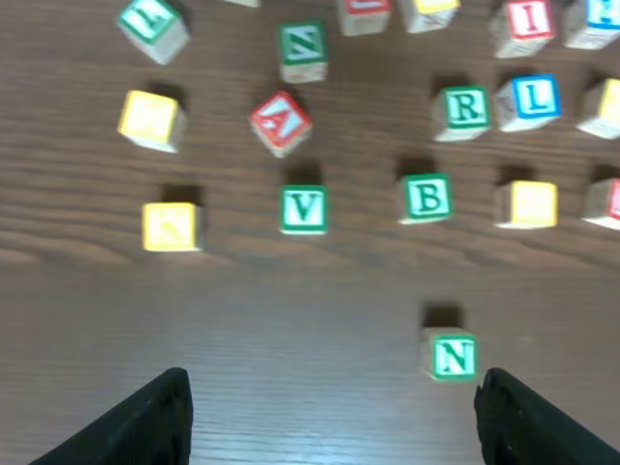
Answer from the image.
Query: Estimate the yellow block at (168, 216)'s real width, not how big it looks in the image. Use inches.
Result: 1.3 inches
Query: Work out how far the yellow block at (168, 216) is from the camera's viewpoint. Use inches.
Result: 11.3 inches
Query: How much distance lies between the yellow cube at (153, 117) and the yellow block at (168, 216), point to point? Use inches.
Result: 2.6 inches
